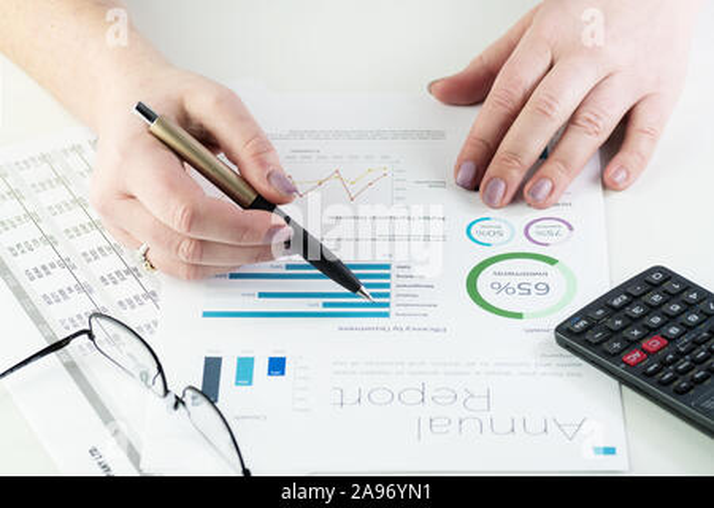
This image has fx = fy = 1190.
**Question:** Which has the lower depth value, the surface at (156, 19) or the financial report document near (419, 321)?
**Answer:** financial report document near (419, 321)

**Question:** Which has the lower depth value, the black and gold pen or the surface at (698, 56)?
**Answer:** black and gold pen

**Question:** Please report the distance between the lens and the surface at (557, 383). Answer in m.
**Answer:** 0.516

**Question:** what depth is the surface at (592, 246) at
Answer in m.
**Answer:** 0.570

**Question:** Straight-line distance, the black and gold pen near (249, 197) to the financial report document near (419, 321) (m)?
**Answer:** 0.099

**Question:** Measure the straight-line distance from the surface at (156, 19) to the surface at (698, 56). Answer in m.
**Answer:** 0.318

